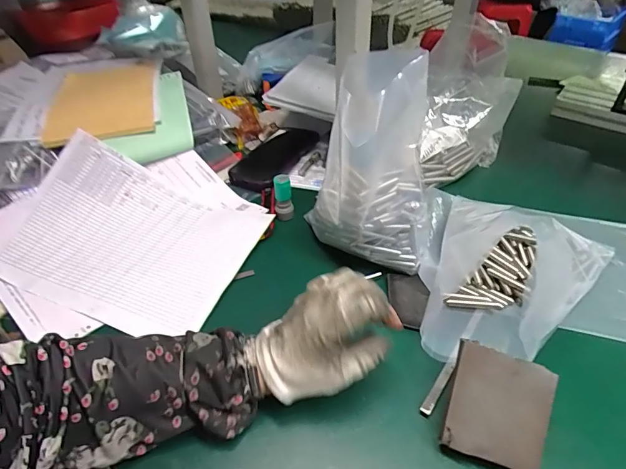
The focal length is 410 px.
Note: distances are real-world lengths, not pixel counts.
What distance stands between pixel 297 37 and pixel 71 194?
0.574m

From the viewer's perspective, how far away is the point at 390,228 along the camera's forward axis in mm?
431

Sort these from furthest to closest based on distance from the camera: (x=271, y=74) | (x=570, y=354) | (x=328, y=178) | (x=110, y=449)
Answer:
(x=271, y=74) > (x=328, y=178) > (x=570, y=354) > (x=110, y=449)

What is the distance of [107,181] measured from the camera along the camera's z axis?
55.5 centimetres

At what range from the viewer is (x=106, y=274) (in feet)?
1.597

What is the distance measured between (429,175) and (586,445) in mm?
369

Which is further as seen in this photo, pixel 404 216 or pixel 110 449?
pixel 404 216

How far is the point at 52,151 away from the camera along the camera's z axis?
0.563 metres

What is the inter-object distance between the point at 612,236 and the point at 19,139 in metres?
0.791

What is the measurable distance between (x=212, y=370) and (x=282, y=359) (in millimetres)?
54

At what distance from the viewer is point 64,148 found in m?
0.554

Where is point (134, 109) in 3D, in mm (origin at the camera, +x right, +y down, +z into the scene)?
(-254, -177, 586)

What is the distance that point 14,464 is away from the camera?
0.274 meters

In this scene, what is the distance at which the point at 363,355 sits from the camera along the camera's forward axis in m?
0.324

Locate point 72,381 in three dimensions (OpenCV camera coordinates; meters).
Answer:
(-0.172, 0.105, 0.295)

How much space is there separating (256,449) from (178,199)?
357 mm

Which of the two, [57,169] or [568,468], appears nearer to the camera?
[568,468]

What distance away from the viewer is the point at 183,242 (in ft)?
1.725

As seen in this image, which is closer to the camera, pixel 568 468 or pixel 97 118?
pixel 568 468

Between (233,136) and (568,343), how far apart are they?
558 mm

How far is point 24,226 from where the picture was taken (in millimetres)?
529

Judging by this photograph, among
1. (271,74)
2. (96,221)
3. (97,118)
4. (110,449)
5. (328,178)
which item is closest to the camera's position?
(110,449)

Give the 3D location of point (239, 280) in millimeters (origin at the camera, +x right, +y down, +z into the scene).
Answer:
(-84, 53, 474)
